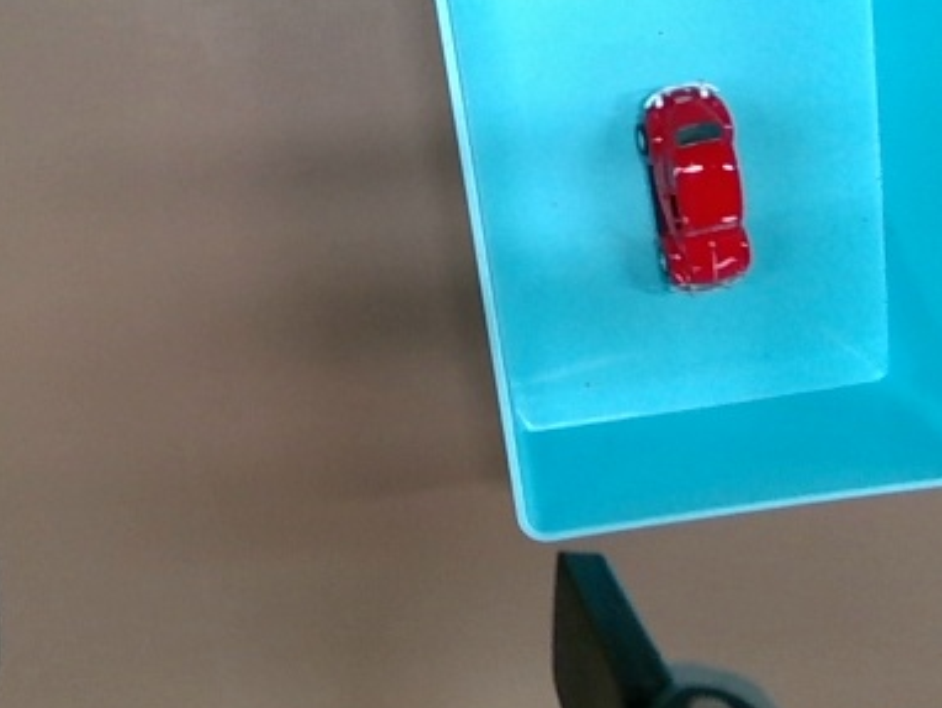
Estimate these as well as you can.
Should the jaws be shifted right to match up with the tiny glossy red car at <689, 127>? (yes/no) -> Yes
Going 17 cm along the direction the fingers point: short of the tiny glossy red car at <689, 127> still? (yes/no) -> Yes
